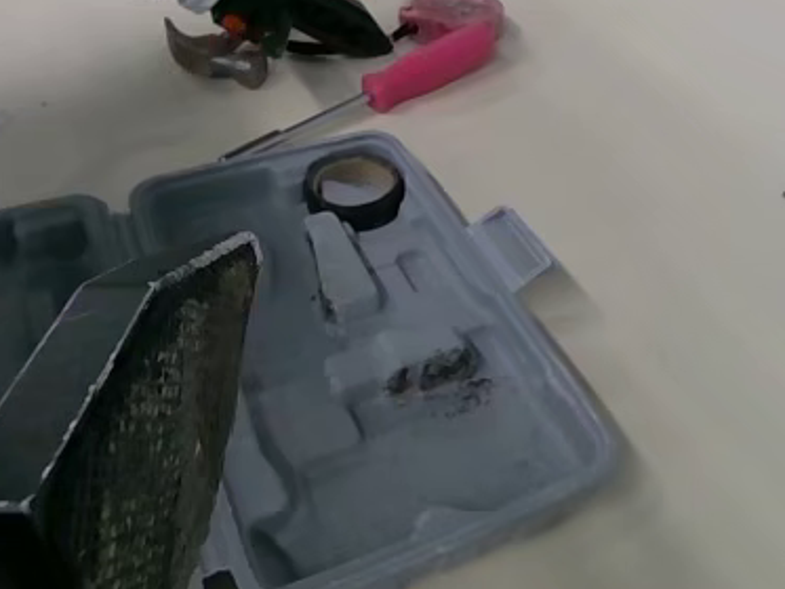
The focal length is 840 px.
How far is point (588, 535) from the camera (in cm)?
25.4
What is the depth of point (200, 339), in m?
0.082
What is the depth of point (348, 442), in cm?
26.8
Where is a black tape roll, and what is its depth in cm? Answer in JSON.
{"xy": [356, 186], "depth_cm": 36.8}
